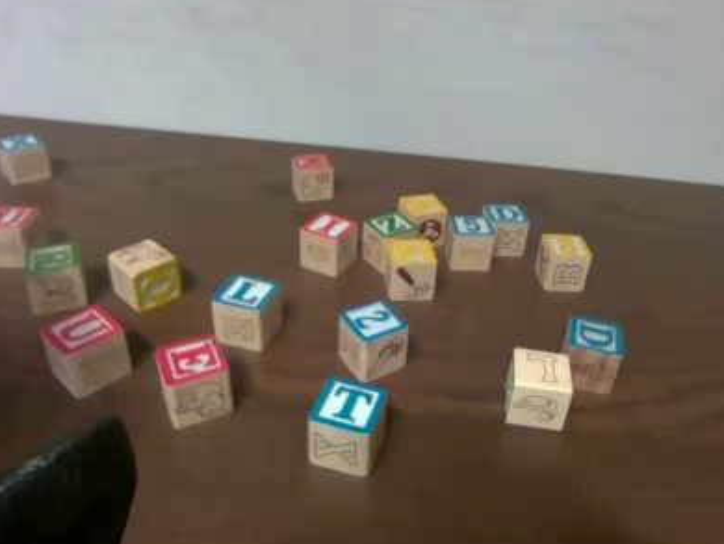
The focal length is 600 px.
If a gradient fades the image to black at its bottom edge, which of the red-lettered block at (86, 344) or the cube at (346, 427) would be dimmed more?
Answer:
the cube
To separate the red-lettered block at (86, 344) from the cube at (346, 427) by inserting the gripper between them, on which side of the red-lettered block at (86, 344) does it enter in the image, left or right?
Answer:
right
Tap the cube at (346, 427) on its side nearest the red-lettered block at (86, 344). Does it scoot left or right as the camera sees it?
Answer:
right
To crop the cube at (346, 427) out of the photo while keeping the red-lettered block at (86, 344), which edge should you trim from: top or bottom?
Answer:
bottom
